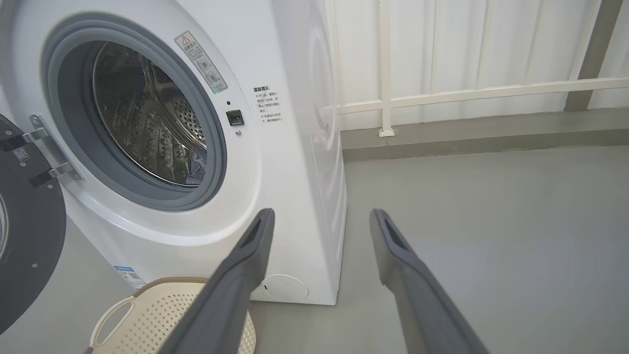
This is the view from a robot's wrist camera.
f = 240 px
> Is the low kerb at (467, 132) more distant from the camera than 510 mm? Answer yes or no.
Yes
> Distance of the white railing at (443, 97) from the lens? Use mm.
It's roughly 945 mm from the lens.
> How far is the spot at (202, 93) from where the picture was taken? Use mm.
Around 328 mm.
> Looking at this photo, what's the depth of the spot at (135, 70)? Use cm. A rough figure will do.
Approximately 58 cm.
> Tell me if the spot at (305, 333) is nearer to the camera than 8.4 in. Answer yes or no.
No
